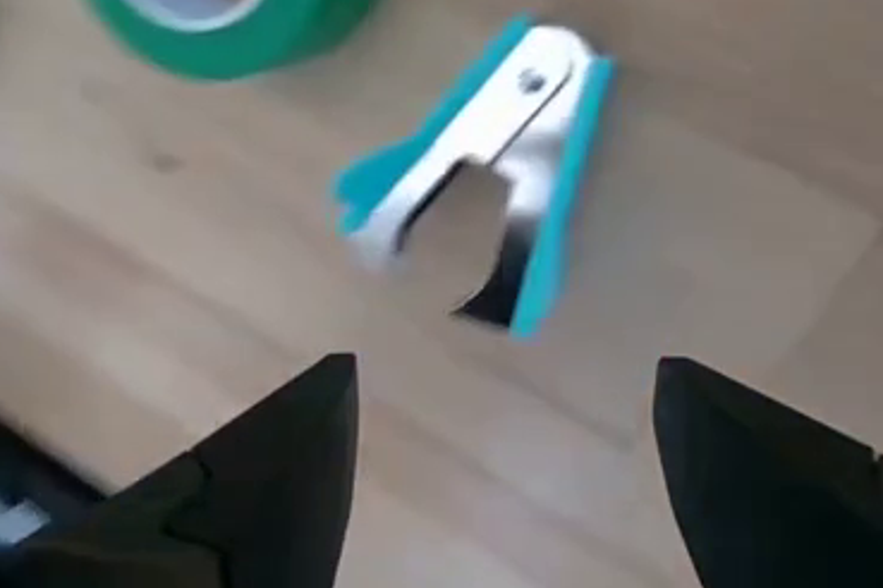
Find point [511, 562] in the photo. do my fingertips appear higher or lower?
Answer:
Higher.
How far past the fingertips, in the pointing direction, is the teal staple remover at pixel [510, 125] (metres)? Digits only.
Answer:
0.042
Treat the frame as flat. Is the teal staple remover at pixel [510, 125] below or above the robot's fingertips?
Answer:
Above.
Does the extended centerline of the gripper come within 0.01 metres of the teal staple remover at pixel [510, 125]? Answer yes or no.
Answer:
No.
